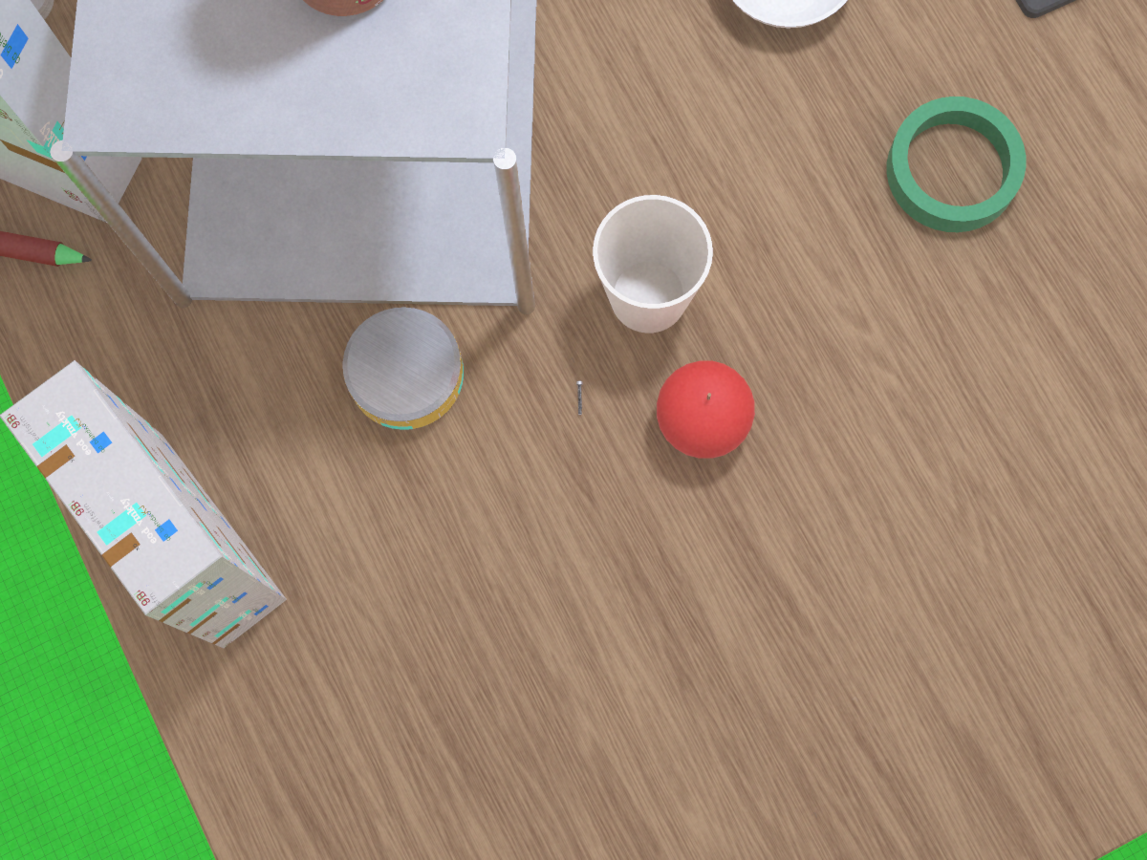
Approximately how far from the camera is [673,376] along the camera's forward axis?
1135mm

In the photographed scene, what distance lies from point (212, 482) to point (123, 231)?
212 mm

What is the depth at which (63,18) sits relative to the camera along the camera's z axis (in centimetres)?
125.9

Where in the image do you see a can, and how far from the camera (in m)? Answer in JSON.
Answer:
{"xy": [403, 368], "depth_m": 1.153}

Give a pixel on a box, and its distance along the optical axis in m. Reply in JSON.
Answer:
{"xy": [141, 508], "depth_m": 0.960}

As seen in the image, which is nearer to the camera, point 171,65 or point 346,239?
point 171,65

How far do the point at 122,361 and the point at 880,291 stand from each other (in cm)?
56.5

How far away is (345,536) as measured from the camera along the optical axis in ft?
3.81

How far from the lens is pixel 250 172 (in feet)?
4.00

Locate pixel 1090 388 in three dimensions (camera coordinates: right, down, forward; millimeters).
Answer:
(378, -30, 1177)

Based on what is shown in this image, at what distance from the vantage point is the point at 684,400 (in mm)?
1117

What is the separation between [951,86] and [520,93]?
0.33 m

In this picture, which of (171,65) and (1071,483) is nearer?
(171,65)

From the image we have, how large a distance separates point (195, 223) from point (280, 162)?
7.9 cm

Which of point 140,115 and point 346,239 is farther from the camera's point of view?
point 346,239

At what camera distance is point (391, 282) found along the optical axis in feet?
3.93

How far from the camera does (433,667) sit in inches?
44.84

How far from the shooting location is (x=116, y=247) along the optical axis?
1.22 metres

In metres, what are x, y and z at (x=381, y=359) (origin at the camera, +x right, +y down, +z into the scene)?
(-0.137, -0.050, 1.155)
